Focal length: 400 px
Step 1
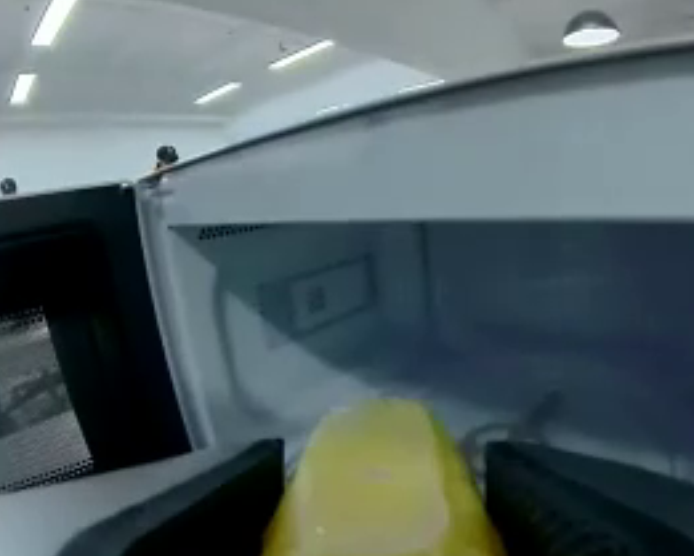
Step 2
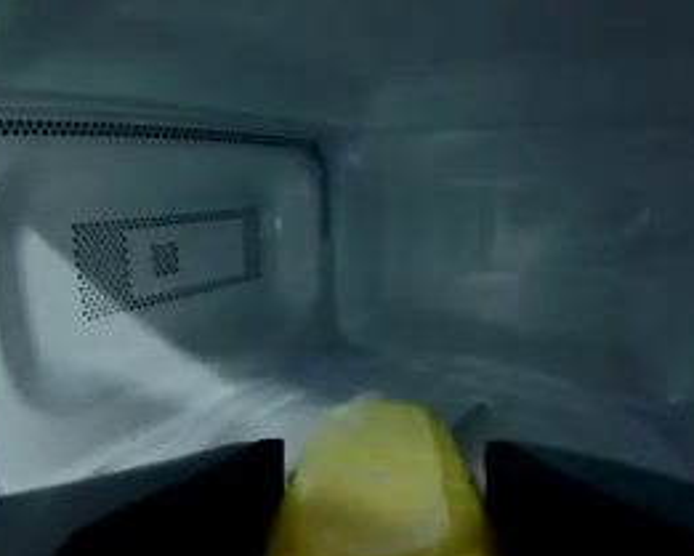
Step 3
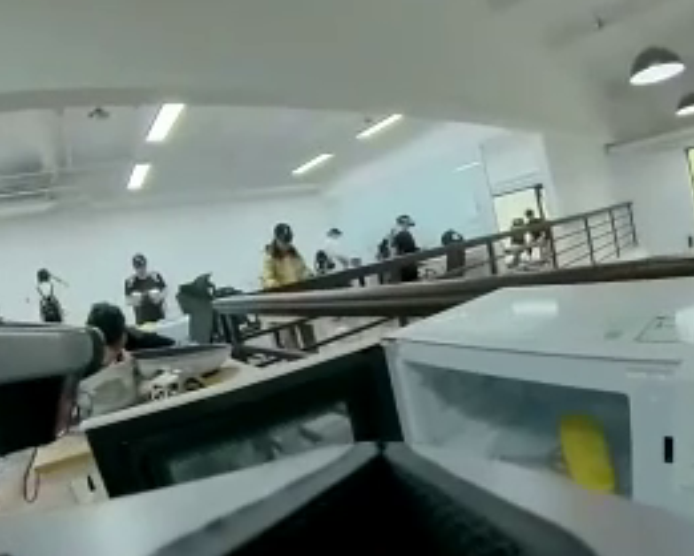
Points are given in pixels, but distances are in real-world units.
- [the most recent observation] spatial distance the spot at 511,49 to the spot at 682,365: 467 cm
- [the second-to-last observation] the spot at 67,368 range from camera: 19 cm
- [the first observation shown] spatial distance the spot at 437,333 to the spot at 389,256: 10 cm
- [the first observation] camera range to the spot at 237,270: 26 cm
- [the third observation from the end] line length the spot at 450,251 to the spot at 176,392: 28 cm
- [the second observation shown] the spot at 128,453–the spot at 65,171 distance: 15 cm
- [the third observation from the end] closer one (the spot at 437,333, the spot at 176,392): The spot at 176,392
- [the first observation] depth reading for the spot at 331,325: 35 cm
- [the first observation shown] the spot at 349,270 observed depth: 36 cm
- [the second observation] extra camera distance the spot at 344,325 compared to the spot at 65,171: 16 cm
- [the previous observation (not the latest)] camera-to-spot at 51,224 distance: 17 cm
